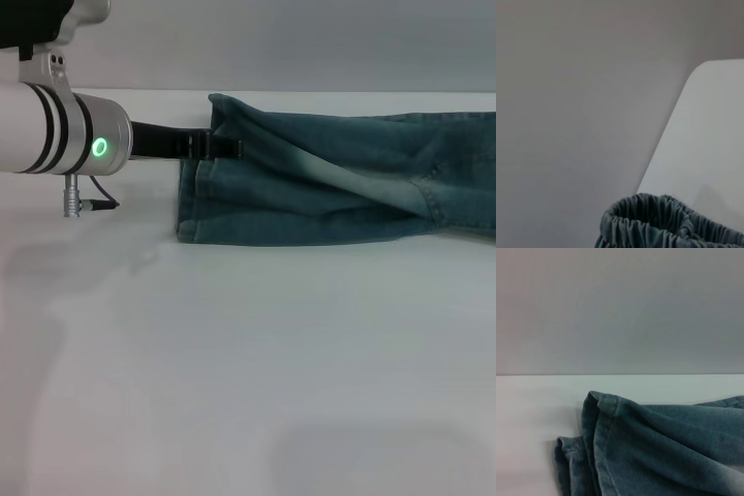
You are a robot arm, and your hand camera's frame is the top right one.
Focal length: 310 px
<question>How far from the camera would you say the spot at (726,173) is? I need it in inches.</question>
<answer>about 10 in</answer>
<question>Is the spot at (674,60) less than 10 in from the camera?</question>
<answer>no</answer>
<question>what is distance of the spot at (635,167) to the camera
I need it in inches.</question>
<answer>about 15 in</answer>
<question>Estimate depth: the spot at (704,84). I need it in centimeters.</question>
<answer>about 35 cm</answer>
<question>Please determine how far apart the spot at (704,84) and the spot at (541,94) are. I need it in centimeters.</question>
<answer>about 18 cm</answer>
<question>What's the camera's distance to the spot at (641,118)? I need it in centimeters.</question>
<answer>about 37 cm</answer>
